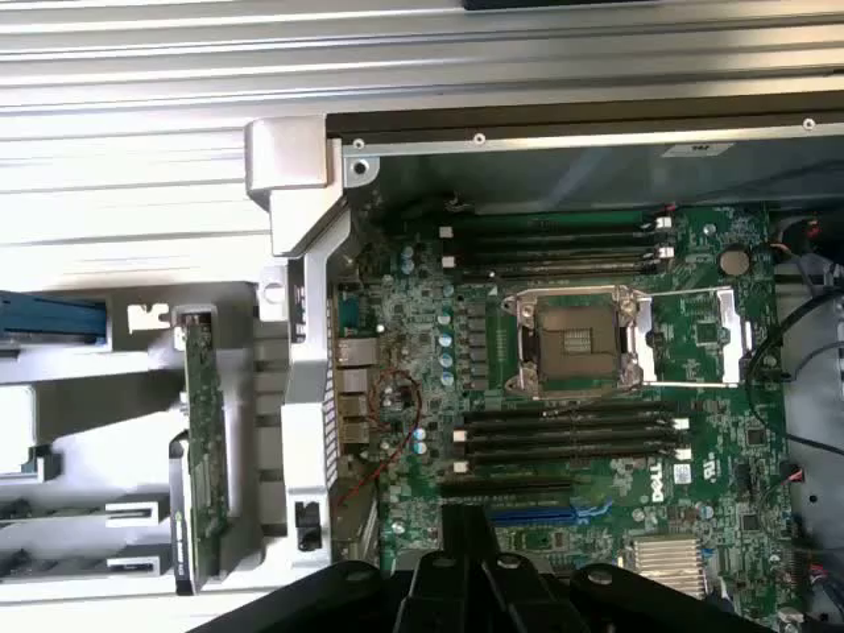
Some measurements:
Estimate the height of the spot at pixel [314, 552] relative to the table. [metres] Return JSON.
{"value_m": 0.159}

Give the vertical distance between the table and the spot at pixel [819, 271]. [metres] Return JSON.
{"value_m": 0.000}

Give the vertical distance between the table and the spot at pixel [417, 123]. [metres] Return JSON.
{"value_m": 0.165}

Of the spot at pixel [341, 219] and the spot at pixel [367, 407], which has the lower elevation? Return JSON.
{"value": "spot at pixel [367, 407]"}

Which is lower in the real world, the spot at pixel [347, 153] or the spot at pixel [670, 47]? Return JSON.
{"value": "spot at pixel [670, 47]"}

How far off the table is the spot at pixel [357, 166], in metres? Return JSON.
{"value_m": 0.158}

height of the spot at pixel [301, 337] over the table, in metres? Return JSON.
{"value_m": 0.146}

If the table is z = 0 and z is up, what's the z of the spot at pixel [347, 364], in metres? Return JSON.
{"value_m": 0.039}

